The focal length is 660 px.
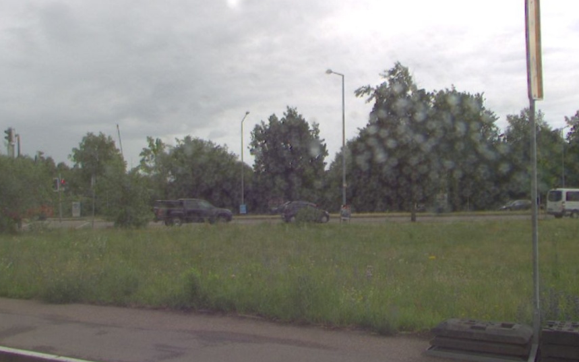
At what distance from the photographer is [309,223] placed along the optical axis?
111 ft

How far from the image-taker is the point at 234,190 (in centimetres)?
7370

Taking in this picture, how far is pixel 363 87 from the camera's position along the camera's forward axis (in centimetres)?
4698

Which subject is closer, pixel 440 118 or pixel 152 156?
pixel 440 118

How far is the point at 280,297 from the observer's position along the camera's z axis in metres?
8.56

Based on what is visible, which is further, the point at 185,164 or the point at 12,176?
the point at 185,164

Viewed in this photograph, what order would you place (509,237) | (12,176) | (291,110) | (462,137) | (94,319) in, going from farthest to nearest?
1. (291,110)
2. (462,137)
3. (509,237)
4. (12,176)
5. (94,319)

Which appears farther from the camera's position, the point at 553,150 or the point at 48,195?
the point at 553,150

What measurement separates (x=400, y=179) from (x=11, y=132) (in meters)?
44.4

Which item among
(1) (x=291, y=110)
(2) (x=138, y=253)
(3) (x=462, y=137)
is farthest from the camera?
(1) (x=291, y=110)

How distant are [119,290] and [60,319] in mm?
1271

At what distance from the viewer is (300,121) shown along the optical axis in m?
67.8

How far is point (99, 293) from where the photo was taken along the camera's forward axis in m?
9.59

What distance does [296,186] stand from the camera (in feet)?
252

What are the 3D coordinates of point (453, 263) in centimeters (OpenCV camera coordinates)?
(381, 185, 1558)

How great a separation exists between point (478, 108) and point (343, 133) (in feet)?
121

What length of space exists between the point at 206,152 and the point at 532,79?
62.6 metres

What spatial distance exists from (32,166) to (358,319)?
908 inches

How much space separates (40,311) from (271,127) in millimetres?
61399

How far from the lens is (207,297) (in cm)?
850

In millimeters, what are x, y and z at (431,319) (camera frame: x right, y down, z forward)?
(1525, 1447, 7183)

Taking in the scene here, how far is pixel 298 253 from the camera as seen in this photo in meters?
18.1

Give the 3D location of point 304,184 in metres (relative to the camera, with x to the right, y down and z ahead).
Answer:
(1.69, 0.40, 77.58)
